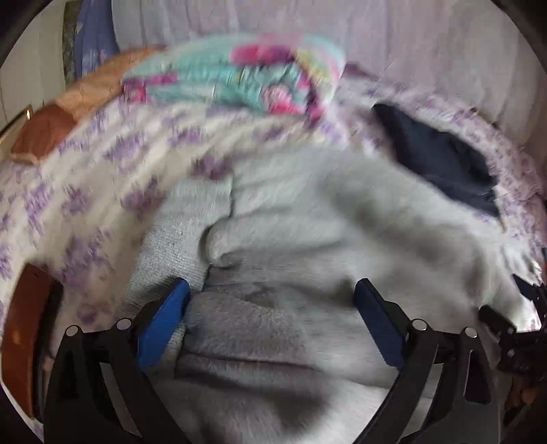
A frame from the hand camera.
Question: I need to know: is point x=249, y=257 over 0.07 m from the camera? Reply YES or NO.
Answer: YES

